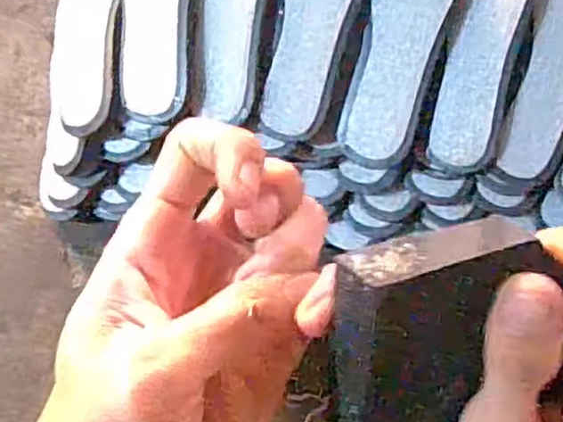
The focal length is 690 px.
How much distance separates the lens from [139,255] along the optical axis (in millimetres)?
233

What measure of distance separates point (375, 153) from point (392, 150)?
0.047 feet

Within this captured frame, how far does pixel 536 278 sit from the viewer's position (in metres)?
0.220

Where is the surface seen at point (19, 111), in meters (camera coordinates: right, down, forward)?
(-0.281, -0.107, 0.753)

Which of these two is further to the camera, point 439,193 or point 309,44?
point 439,193

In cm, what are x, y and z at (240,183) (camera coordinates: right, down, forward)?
(-1.3, -0.9, 22.7)

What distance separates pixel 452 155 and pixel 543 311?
14.30 inches

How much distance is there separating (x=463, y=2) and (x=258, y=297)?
1.386 ft

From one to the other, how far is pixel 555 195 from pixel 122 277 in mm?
454

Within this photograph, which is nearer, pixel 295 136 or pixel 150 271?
pixel 150 271

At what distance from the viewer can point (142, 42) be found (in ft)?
1.849

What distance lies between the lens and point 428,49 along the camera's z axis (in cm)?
55.2

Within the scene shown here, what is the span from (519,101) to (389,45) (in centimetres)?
11.8

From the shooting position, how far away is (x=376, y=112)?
0.568 meters

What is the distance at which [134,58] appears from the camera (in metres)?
0.567

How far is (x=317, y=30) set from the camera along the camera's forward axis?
1.823ft

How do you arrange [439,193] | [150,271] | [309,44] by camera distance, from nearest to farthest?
[150,271] < [309,44] < [439,193]

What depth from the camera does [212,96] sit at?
22.01 inches

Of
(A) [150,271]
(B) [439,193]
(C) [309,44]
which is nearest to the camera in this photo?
(A) [150,271]

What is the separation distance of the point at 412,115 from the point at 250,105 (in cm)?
13.3

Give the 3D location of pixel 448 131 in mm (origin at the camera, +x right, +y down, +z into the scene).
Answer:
(140, -67, 570)

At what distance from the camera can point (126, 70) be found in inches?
22.42

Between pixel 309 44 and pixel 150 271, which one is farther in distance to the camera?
pixel 309 44
